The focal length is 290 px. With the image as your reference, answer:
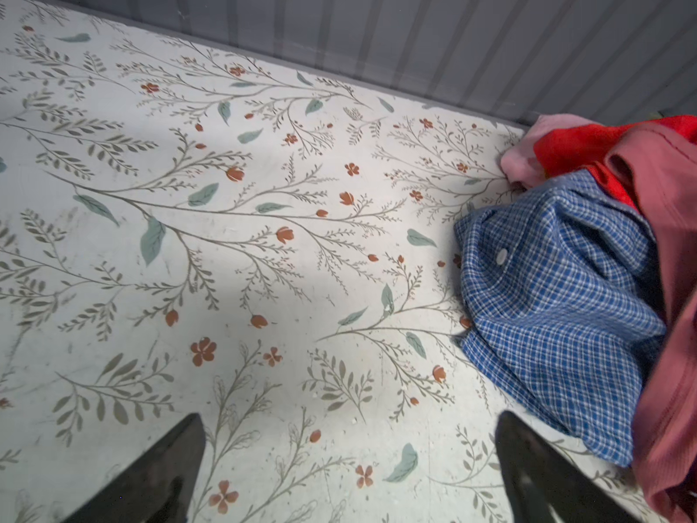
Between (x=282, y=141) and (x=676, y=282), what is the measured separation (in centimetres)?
34.8

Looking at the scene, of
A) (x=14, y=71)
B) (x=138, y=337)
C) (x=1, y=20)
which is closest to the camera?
(x=138, y=337)

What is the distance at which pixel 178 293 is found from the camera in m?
0.21

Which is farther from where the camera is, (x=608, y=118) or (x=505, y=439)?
(x=608, y=118)

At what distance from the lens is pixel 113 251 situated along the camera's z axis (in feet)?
0.69

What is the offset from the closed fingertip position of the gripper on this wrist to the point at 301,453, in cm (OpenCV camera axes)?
(-2.9, 6.1, 8.9)

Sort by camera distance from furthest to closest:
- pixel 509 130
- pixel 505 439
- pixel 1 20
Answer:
1. pixel 509 130
2. pixel 1 20
3. pixel 505 439

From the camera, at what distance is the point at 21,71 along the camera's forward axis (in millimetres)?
259

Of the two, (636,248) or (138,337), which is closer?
(138,337)

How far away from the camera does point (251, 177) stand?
0.890 ft

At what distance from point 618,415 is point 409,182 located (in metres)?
0.25

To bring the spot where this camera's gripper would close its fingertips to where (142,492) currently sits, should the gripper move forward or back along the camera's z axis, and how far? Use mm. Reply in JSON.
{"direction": "back", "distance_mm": 25}

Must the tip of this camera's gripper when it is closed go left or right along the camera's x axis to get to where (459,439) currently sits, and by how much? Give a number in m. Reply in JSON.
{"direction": "right", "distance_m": 0.081}

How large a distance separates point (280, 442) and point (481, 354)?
0.17m

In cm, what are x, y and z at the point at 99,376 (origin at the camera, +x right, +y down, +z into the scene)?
(-14.9, 6.4, 17.5)

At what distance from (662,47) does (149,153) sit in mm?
644

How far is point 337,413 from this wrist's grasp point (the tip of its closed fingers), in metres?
0.12

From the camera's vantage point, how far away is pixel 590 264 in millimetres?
244

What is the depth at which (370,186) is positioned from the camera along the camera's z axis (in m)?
0.31

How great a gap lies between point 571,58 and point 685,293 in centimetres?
35.2

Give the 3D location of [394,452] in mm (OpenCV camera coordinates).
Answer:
(31, 120, 197)

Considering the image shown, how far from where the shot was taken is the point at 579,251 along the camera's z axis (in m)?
0.24

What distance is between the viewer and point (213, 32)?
374 millimetres

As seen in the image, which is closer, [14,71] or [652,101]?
[14,71]

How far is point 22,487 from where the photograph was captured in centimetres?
14.7

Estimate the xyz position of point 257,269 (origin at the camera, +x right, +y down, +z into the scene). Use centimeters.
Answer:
(-7.2, 0.6, 23.2)

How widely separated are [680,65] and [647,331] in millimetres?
450
